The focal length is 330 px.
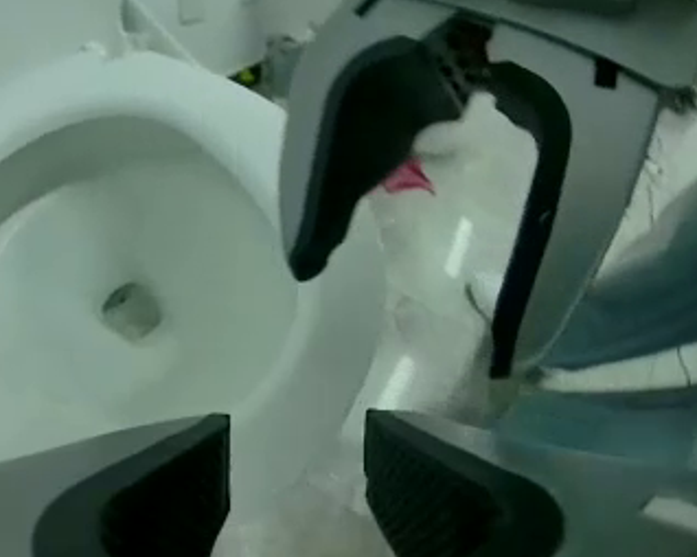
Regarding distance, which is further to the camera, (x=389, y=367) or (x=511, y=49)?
(x=389, y=367)

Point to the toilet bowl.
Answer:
[121,310]

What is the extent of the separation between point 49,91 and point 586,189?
1.324 feet

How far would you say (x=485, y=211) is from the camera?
92.9cm

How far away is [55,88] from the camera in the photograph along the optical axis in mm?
212

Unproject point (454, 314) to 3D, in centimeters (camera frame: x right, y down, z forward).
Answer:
(23.5, 8.1, 72.6)

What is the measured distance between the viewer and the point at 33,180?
22.9 cm

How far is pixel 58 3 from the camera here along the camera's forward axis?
7.60 inches

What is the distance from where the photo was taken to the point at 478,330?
0.719 m

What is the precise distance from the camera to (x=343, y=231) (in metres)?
0.137

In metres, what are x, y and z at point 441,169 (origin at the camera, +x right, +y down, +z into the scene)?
(0.293, -0.331, 0.982)

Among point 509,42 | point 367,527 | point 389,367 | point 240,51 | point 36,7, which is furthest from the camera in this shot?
point 240,51

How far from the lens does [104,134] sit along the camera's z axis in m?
0.249

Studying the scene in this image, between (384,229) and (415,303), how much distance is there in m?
0.203

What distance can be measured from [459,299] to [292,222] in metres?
0.682

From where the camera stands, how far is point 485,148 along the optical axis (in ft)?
3.653

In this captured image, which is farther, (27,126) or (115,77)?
(115,77)

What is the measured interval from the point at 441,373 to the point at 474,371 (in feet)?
0.248
